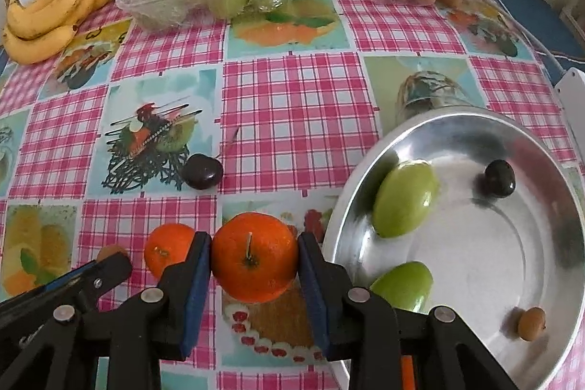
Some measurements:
Quick check: width of the dark cherry at x=203, y=171 (millimeters)?
about 28 millimeters

Between the orange at x=253, y=258 and the dark cherry at x=203, y=171, which is at greater depth?
the dark cherry

Find the depth of the metal bowl at x=469, y=232. Measure in millimeters.
about 169 millimeters

Tell me how far it is between the orange at x=253, y=258 and the metal bowl at x=469, y=232. Measure in millimeters.
about 171 millimeters

